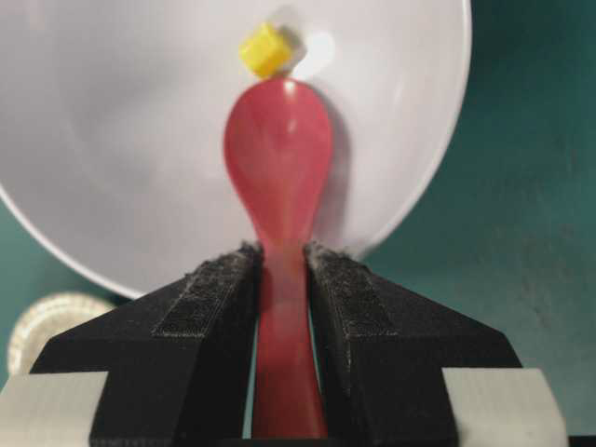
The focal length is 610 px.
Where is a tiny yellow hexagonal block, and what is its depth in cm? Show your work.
Location: (265, 48)
Edges: (249, 67), (280, 35)
Size in pixels = sqrt((280 - 249)**2 + (67 - 35)**2) = 45 px
True size ~ 1.5 cm
Distance = focal length * true size / size in pixels = 610 * 1.5 / 45 = 20.3 cm
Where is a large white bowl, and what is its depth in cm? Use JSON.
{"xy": [112, 141], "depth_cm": 21.8}
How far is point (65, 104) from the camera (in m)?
0.212
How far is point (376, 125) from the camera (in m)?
0.193
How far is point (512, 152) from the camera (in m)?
0.230
